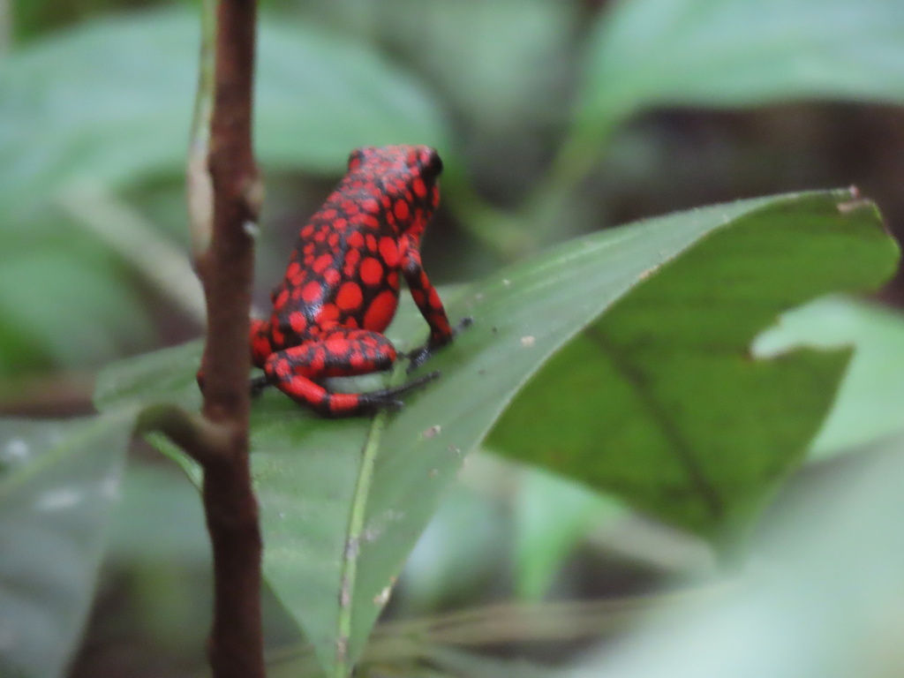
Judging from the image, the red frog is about 1.3 inches long.
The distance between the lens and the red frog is 6.5 inches.
